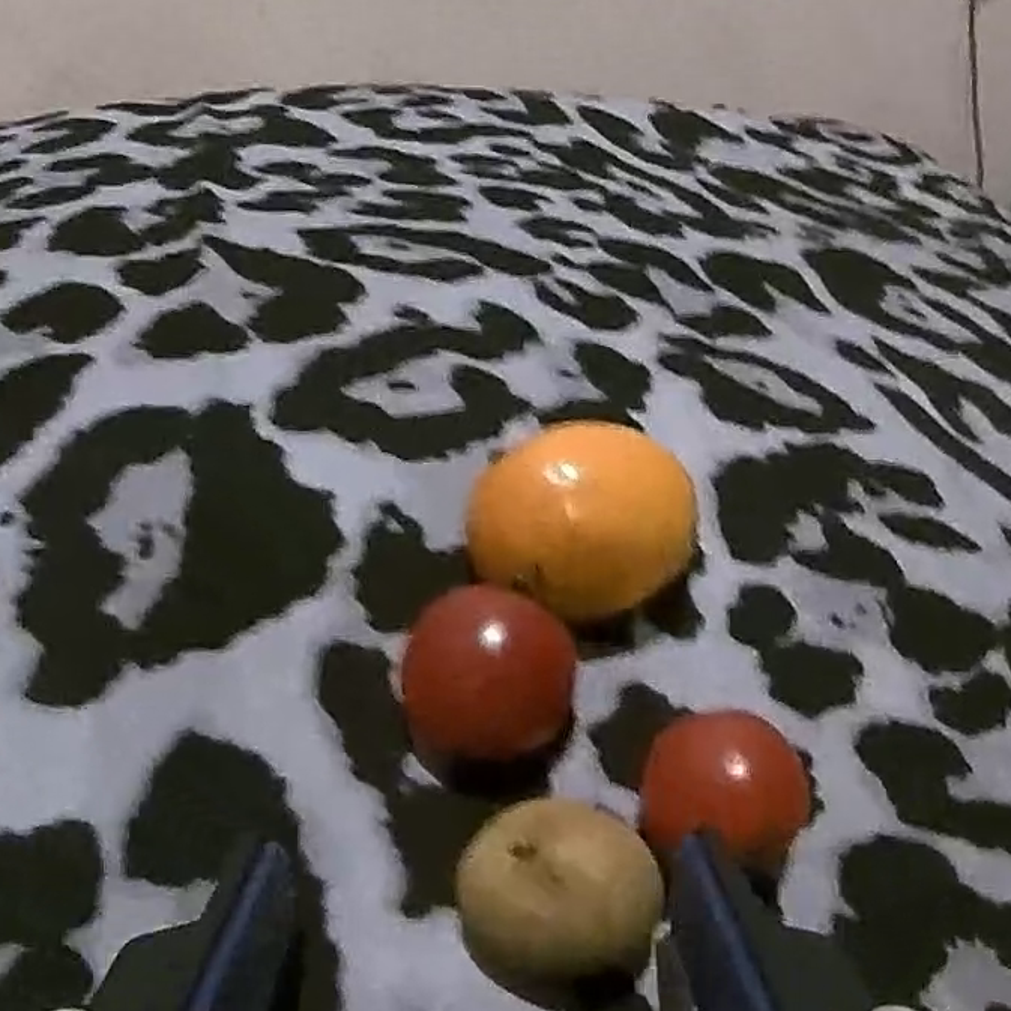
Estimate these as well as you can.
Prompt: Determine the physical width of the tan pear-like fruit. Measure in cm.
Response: 2.9

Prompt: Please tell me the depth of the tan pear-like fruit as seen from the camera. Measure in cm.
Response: 12.2

